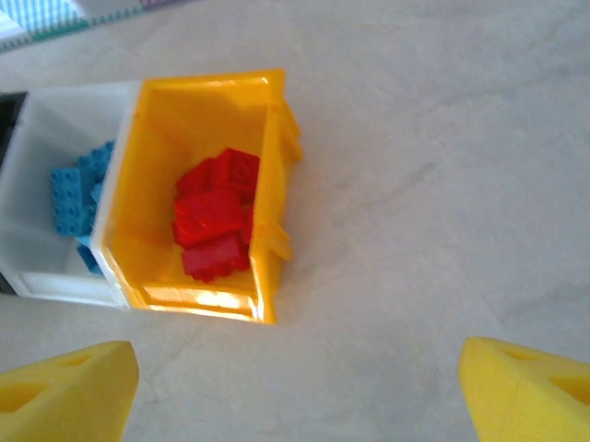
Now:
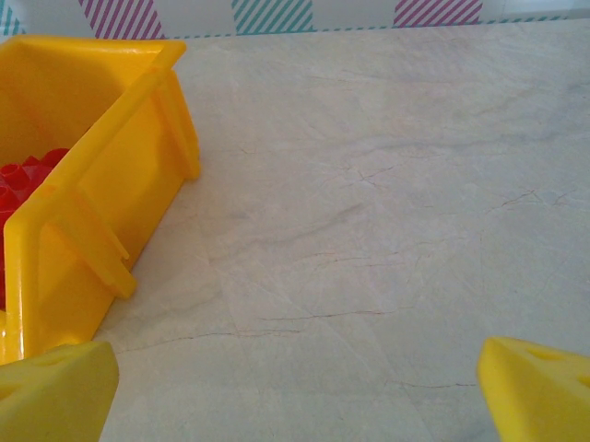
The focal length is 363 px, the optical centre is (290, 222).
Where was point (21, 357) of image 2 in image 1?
[268, 312]
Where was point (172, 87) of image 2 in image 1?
[286, 110]
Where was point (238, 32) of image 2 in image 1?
out of view
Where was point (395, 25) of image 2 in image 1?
out of view
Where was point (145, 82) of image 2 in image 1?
[274, 121]
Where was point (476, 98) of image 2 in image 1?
[525, 27]
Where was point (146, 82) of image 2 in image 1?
[275, 121]
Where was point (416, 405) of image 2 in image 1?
[484, 299]
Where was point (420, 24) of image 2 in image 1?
out of view
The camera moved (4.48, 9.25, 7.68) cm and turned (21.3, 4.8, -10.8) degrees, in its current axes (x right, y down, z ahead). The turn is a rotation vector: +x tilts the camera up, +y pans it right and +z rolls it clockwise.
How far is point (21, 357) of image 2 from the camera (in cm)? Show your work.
Same point in image 1: (268, 312)
Lens distortion: small
With the camera's turn undone = (268, 312) rotated by (-21.3, -4.8, 10.8) degrees = (196, 469)
Parallax in x = 196 - 21 = 175 px
Pixels from centre = 196 - 290 = -94 px
Depth = (focal length × move right - pixels from centre × move ahead) / parallax = (363 × 4.48 - (-94) × 7.68) / 175 = (1626.24 - (-721.92)) / 175 = 2348.16 / 175 = 13.4 cm
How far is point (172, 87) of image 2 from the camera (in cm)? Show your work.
Same point in image 1: (286, 110)
Lens distortion: small
With the camera's turn undone = (286, 110) rotated by (-21.3, -4.8, 10.8) degrees = (264, 246)
Parallax in y = 246 - 87 = 159 px
Pixels from centre = 246 - 222 = 24 px
Depth = (focal length × move down - pixels from centre × move ahead) / parallax = (363 × 9.25 - 24 × 7.68) / 159 = (3357.75 - 184.32) / 159 = 3173.43 / 159 = 20.0 cm
